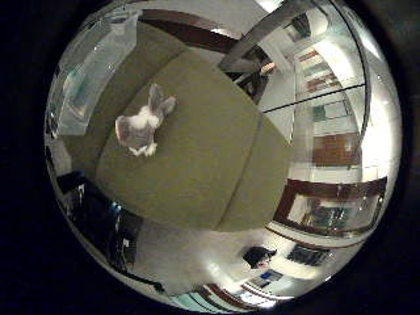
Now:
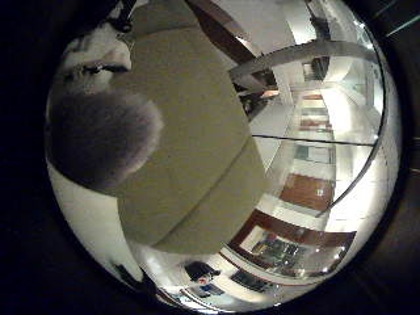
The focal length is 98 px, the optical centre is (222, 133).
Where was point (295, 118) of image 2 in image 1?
[300, 82]
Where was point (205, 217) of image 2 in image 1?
[249, 186]
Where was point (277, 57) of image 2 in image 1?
[257, 32]
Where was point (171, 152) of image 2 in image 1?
[212, 142]
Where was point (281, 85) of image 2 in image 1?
[274, 56]
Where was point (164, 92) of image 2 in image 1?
[193, 106]
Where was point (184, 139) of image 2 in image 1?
[217, 131]
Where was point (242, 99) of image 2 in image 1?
[240, 85]
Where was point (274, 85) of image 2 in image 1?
[268, 59]
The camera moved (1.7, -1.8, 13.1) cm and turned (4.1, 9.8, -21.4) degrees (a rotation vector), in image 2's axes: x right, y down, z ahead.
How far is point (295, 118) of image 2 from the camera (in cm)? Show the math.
Match in image 1: (300, 82)
Lens distortion: too large to triangulate
Depth ~ 321.2 cm
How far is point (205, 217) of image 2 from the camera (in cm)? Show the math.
Match in image 1: (249, 186)
Lens distortion: too large to triangulate
Depth ~ 32.4 cm
